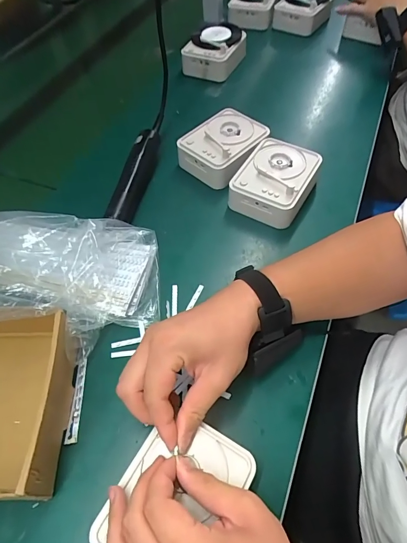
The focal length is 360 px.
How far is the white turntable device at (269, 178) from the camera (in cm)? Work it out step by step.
Endpoints: (289, 143), (256, 220)
Real size ≈ 12.4 cm
Size in pixels = √((289 − 256)² + (220 − 143)²) = 84 px
Depth = focal length × real size / size in pixels = 360 × 12.4 / 84 = 53.1 cm
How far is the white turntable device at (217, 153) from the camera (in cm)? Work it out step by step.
Endpoints: (242, 113), (191, 175)
Real size ≈ 12.8 cm
Size in pixels = √((242 − 191)² + (175 − 113)²) = 80 px
Depth = focal length × real size / size in pixels = 360 × 12.8 / 80 = 57.6 cm
